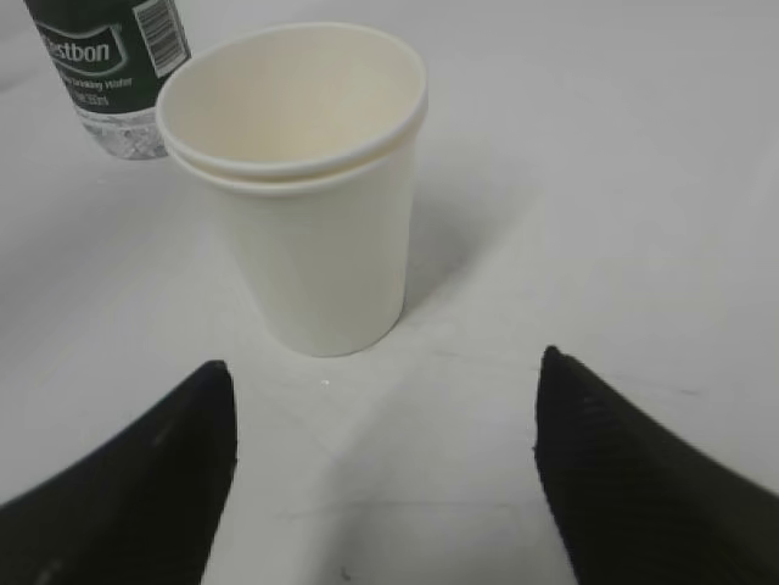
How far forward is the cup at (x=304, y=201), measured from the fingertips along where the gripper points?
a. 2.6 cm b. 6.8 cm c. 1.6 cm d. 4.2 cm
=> d
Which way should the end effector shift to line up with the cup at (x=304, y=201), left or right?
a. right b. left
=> b
